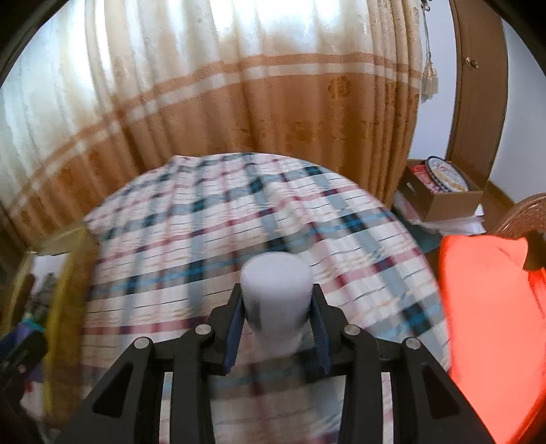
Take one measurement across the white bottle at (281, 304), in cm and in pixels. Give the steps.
True size ≈ 3.2 cm
Opposite edges: (244, 304), (309, 304)
Apparent size = 309 - 244 = 65 px
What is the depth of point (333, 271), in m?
0.16
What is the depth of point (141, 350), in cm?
5.8
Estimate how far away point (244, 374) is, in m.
0.12
